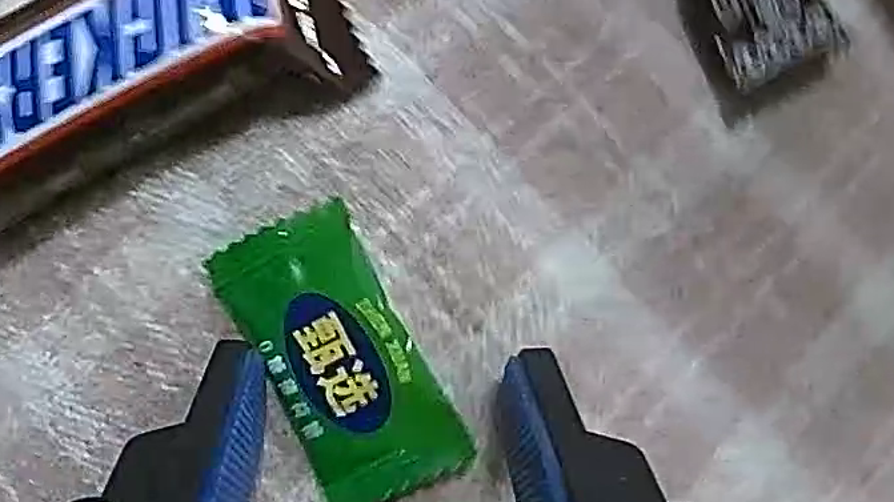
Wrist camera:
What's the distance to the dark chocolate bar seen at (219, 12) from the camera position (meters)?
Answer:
That's 0.117 meters.
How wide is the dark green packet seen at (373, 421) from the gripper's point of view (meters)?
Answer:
roughly 0.022 meters
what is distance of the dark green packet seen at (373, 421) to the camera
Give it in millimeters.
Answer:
Roughly 121 millimeters from the viewpoint.
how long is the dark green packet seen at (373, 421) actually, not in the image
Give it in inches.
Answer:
I make the dark green packet seen at (373, 421) about 1.8 inches.
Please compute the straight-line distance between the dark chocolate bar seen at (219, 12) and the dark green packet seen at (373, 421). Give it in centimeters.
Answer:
They're about 6.5 centimeters apart.
